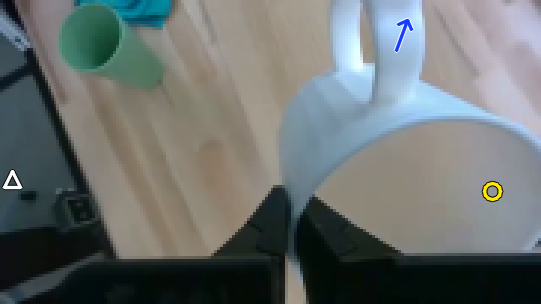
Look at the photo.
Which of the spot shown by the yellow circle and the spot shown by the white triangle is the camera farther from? the spot shown by the white triangle
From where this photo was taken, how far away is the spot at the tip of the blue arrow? approx. 2.9 in
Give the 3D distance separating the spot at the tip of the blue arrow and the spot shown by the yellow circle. approx. 3.5 in
